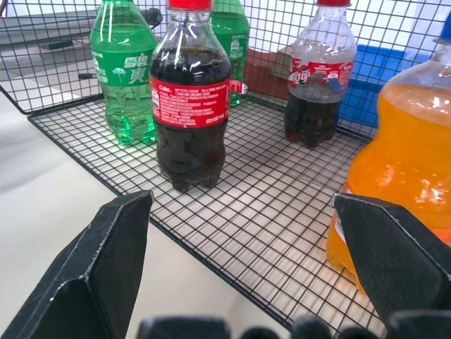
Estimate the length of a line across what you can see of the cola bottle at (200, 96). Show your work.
True size: about 6.1 cm
Edge pixels: (152, 96), (229, 96)
Size in pixels = 229 - 152 = 77 px
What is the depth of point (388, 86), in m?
0.146
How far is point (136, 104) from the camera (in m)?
0.288
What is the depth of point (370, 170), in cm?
15.4
